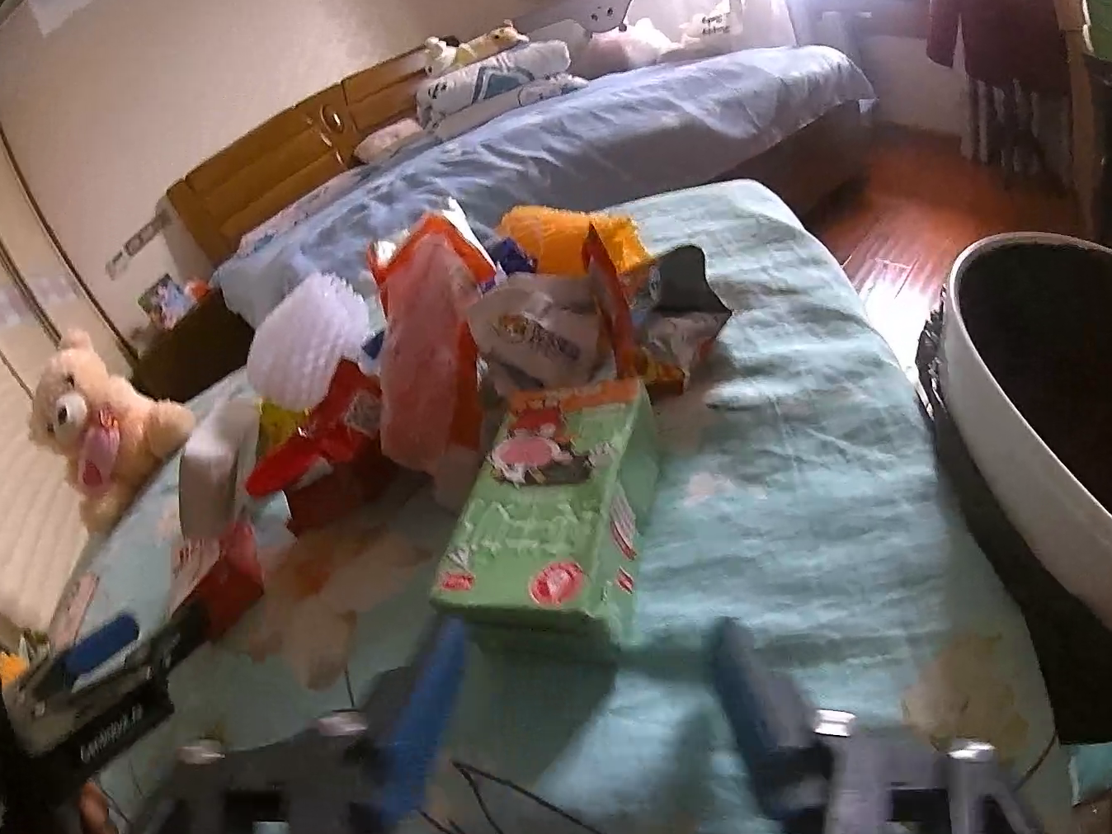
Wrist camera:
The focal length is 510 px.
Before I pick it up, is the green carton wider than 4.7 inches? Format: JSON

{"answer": false}

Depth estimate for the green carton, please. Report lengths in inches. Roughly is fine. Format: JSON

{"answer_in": 5}

